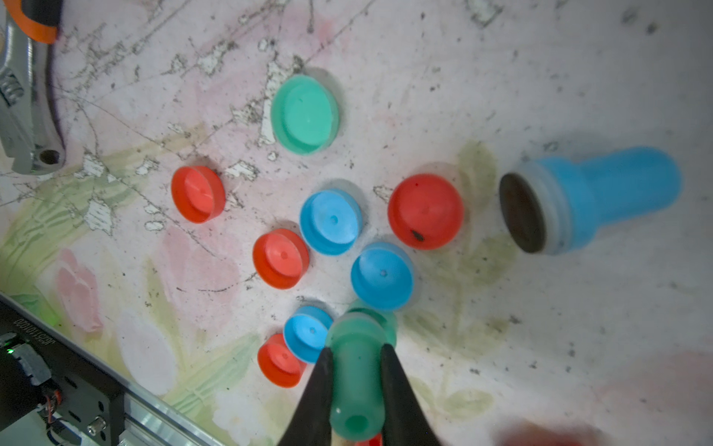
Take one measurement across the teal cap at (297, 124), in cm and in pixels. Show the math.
True span ≈ 2.8 cm
Opposite edges: (281, 144), (327, 89)
Apparent span = √((327 - 281)² + (144 - 89)²) = 72 px
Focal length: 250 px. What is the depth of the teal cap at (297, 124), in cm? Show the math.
Distance = focal length · true span / apparent span = 250 · 2.8 / 72 = 9.7 cm
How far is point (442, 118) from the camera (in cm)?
8.8
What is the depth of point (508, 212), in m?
0.081
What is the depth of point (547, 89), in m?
0.077
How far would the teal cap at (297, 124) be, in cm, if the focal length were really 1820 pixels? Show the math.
Distance = focal length · true span / apparent span = 1820 · 2.8 / 72 = 70.8 cm
